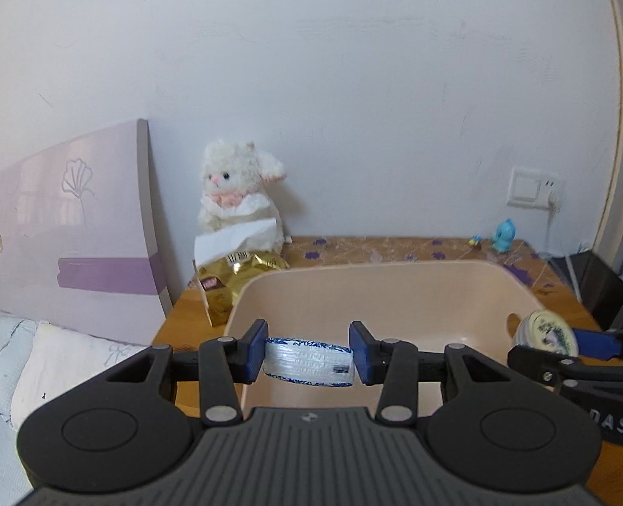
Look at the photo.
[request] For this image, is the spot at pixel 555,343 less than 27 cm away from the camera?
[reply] Yes
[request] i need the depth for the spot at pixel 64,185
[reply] 53.5 cm
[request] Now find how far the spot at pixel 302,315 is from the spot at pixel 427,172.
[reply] 40.5 cm
